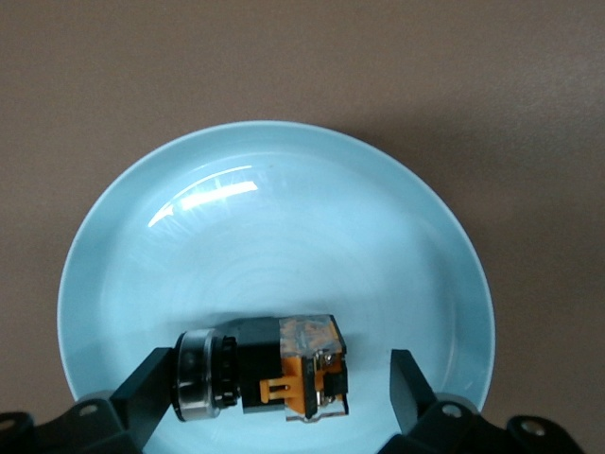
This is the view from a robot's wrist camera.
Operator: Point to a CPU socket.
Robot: No CPU socket in view, so I can't say.
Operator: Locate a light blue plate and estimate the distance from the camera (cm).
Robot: column 274, row 218, 15.7 cm
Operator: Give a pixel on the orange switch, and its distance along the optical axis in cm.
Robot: column 274, row 369, 13.8 cm
